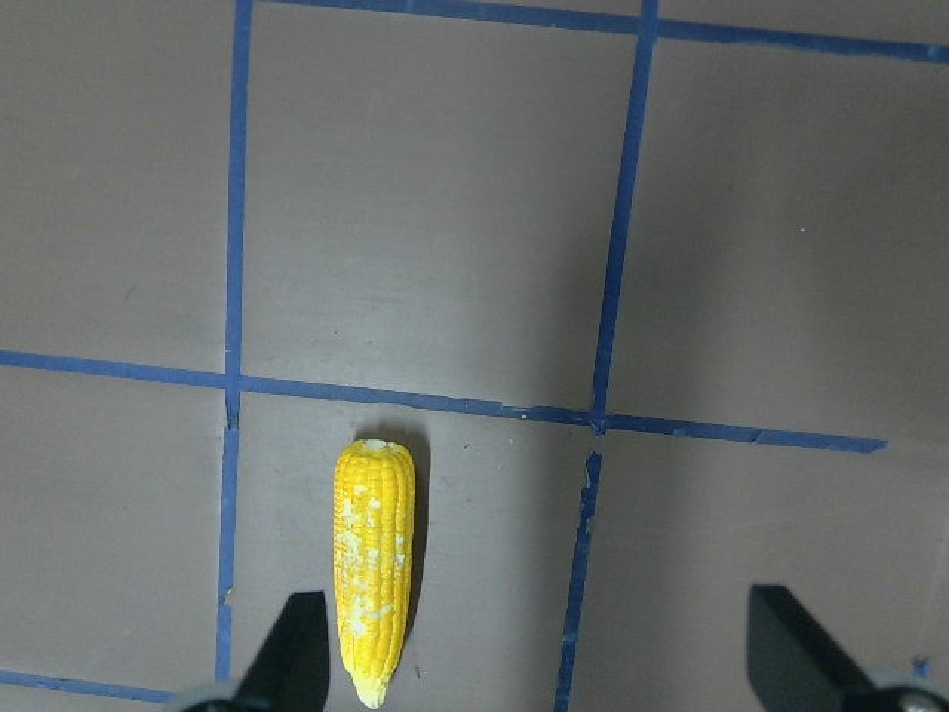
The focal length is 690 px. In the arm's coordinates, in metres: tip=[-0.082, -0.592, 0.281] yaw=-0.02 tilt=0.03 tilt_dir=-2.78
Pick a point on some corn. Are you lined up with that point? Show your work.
Corn: pixel (374, 488)
Where the gripper would land: (515, 392)
Gap right in the picture ≈ -0.084 m
Gap up in the picture ≈ -0.049 m
Picture right, in the arm's axes = (cos(yaw), sin(yaw)) = (cos(-0.02), sin(-0.02)) = (1.000, -0.020)
Picture up, in the arm's axes = (-sin(yaw), cos(yaw)) = (0.020, 1.000)
Move = gap right * picture right + gap up * picture up = -0.084 * (1.000, -0.020) + (-0.049) * (0.020, 1.000) = (-0.085, -0.047) m
Goal = tip + move = (-0.082, -0.592) + (-0.085, -0.047) = (-0.167, -0.639) m
Length of the move = sqrt((-0.085)^2 + (-0.047)^2) = 0.097 m
Lined up (within 0.02 m)? 0.097 >= 0.02, so no
